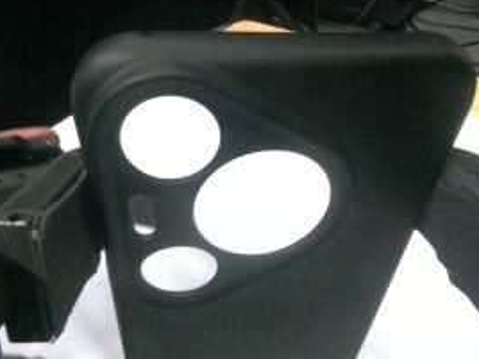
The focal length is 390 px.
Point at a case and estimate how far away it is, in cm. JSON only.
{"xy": [276, 199], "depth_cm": 7.9}
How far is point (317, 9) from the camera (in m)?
1.501
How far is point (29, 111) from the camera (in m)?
1.060
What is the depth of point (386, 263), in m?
0.093
